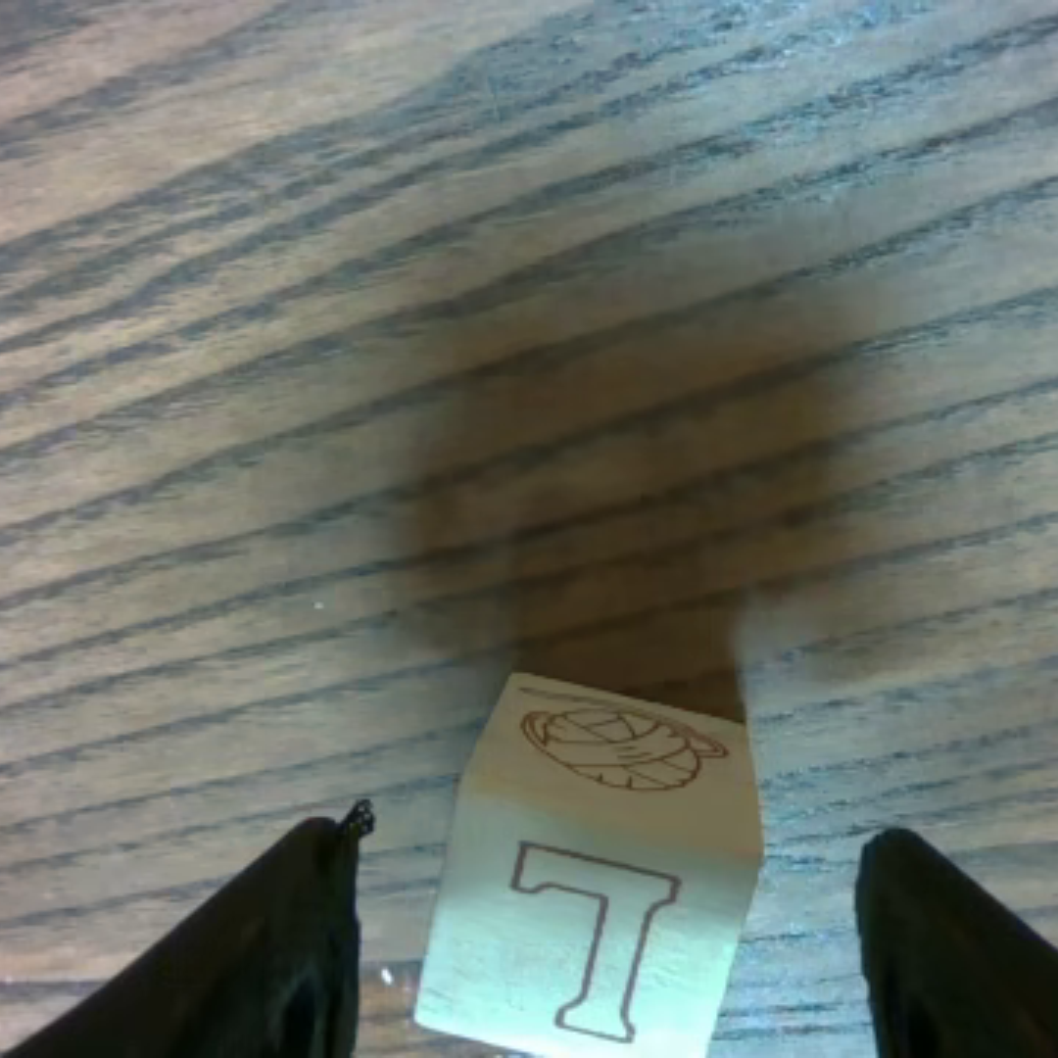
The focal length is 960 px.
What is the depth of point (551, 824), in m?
0.087
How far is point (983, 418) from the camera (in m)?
0.109
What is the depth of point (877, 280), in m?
0.107
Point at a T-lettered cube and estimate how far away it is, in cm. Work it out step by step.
Position in the image: (603, 853)
Endpoints: (446, 844), (744, 914)
Span in pixels = √((744 - 446)² + (914 - 844)²) = 306 px
Real span ≈ 2.8 cm
Distance from the camera = focal length · real span / span in pixels = 960 · 2.8 / 306 = 8.8 cm
